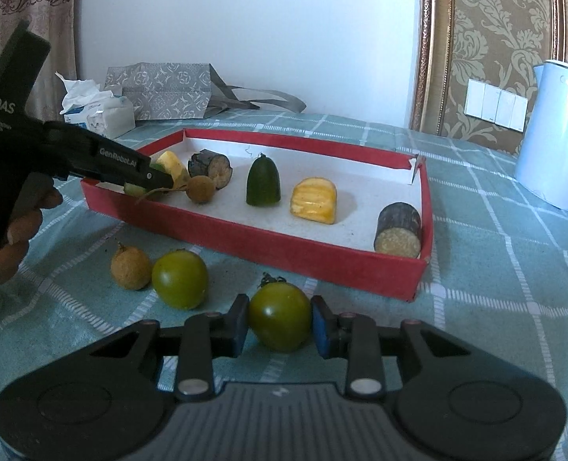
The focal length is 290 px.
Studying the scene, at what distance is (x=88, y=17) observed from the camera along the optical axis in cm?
75.1

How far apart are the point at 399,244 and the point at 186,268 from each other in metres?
0.137

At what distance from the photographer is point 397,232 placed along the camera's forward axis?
0.188 m

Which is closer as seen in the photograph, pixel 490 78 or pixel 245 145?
pixel 245 145

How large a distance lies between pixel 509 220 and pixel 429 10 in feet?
1.694

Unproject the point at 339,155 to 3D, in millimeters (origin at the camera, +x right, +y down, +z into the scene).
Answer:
(65, -89, 335)

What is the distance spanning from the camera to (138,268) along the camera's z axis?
0.171 metres

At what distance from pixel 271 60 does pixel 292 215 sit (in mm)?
660

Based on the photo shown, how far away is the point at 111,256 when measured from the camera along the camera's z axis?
0.679ft

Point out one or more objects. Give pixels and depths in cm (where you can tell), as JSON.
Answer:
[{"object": "green tomato", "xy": [279, 321], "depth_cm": 12.6}, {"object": "curtain", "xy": [19, 17]}, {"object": "worktop", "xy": [505, 264], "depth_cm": 20.7}, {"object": "white switch plate", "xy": [496, 105], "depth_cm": 52.1}]

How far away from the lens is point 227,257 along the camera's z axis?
21.2 centimetres

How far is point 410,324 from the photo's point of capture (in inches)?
3.32

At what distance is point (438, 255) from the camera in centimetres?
21.8

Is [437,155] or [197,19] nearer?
[437,155]

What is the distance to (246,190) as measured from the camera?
27.0cm

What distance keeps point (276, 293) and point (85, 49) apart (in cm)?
133.1

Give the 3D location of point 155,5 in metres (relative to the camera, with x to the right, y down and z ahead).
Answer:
(-0.423, -0.751, 0.693)

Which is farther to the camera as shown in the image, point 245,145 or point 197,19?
point 197,19
